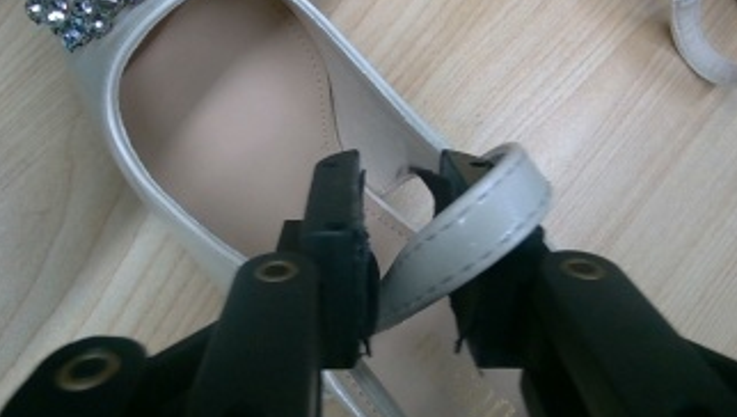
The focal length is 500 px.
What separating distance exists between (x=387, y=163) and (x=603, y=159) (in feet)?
0.28

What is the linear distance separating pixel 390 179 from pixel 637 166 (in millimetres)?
98

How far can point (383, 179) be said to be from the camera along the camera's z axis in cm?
16.9

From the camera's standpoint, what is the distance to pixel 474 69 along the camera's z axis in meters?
0.18

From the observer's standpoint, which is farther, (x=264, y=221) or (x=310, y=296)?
(x=264, y=221)

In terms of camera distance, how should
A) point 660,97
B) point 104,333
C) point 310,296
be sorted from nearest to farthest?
point 310,296, point 104,333, point 660,97

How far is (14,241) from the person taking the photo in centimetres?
16.5

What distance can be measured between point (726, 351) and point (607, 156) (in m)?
0.09

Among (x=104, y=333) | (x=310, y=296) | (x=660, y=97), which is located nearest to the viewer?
(x=310, y=296)

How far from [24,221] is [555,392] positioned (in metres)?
0.17

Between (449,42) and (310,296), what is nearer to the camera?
(310,296)

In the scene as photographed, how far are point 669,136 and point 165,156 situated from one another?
18.7 centimetres

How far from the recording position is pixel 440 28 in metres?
0.18

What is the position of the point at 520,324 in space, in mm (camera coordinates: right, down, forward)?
(27, 20, 87)

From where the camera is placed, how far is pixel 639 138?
0.621 ft

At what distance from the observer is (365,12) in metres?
0.18

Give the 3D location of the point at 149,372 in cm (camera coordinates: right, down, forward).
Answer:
(-2.8, 2.1, 6.3)

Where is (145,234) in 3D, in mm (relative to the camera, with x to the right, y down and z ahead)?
(-76, 9, 170)

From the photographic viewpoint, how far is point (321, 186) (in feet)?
0.33

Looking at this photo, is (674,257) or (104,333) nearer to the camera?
(104,333)

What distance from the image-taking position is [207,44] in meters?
0.17

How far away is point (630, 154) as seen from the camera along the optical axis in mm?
189
